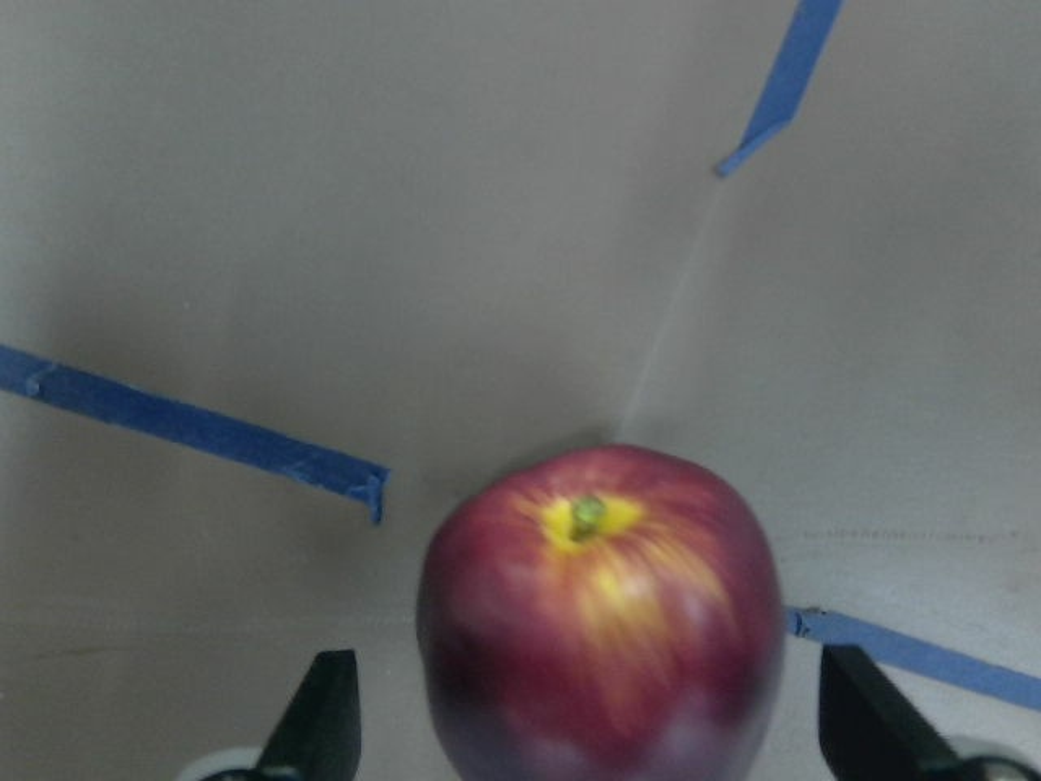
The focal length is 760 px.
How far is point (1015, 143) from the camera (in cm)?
18.1
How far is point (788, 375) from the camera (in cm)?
19.1
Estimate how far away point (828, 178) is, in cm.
17.8
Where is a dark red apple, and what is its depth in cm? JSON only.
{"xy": [602, 617], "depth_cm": 15.0}
